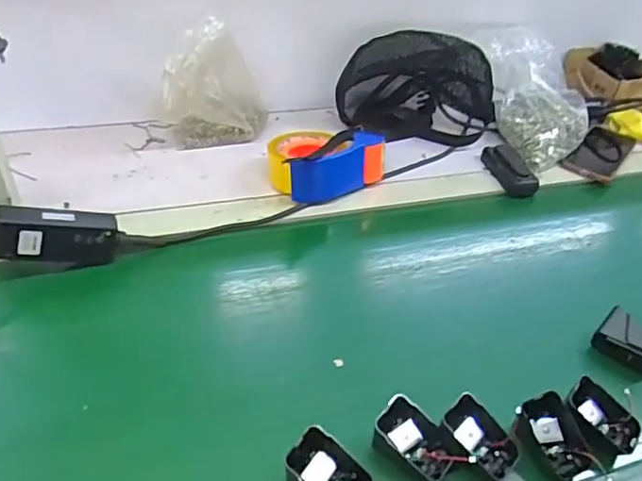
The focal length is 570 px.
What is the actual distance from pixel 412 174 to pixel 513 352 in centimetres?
31.7

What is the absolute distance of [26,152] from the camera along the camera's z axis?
78.5 cm

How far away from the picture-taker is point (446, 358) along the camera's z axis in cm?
64.3

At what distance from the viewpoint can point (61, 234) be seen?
60.1cm

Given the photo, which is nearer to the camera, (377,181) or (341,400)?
(341,400)

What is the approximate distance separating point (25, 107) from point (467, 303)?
2.325ft

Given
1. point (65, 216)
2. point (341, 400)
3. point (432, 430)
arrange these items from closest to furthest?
point (432, 430) < point (65, 216) < point (341, 400)

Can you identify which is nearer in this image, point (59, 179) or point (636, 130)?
point (59, 179)

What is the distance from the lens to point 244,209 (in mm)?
729

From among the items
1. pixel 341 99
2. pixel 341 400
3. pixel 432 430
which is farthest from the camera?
pixel 341 99

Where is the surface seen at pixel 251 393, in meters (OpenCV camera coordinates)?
(-0.084, 0.187, 0.695)

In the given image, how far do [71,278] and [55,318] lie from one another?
4.8 centimetres

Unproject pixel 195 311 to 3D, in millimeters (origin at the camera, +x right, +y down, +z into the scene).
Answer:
(-153, 87, 702)

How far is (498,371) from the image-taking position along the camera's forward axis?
2.047 ft

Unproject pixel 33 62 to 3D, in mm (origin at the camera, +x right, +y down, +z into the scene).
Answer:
(-427, -265, 861)

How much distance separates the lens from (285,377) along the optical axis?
2.281 feet

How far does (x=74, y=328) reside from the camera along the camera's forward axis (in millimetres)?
657

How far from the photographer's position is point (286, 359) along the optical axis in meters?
0.70

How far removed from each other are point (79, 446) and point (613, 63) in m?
1.06

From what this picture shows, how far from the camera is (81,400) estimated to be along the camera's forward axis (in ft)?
2.12

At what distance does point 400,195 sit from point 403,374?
281 mm

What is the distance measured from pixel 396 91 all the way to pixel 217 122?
0.33m

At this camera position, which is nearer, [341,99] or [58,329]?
[58,329]
